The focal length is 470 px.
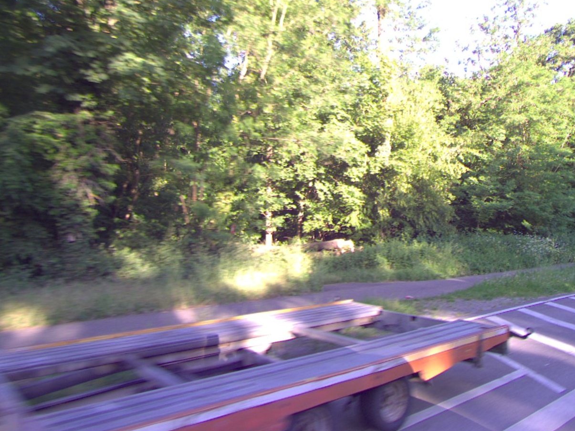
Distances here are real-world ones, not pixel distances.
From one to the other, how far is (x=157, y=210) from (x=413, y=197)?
10220mm

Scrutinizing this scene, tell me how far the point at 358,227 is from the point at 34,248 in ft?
43.7

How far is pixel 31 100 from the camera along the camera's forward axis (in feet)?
40.7

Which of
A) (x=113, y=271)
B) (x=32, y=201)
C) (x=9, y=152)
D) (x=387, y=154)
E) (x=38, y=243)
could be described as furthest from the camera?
(x=387, y=154)

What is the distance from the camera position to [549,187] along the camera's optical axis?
2030cm

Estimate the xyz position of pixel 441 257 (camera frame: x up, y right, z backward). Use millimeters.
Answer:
(-1341, 5140, -15643)

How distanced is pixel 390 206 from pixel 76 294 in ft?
48.2

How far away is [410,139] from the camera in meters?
20.5

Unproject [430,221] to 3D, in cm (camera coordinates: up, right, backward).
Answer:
(-24, 605, -1982)

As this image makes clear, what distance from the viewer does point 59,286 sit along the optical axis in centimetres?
884

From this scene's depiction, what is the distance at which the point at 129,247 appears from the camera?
13.5 metres

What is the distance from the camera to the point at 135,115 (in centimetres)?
1326

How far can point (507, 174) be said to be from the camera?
23.0 m

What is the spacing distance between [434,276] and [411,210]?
5.66 metres

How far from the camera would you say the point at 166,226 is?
18.0 metres

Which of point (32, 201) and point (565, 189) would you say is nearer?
point (32, 201)

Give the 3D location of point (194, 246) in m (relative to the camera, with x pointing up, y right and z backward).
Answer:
(-0.81, -2.45, -12.64)

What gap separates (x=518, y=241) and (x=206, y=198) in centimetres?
1331

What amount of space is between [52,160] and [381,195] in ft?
44.9

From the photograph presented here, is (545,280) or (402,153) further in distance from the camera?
(402,153)

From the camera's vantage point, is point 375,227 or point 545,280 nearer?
point 545,280

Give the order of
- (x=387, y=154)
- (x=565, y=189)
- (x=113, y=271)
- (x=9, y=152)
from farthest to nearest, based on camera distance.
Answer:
(x=565, y=189) → (x=387, y=154) → (x=113, y=271) → (x=9, y=152)

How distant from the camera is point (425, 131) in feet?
67.7
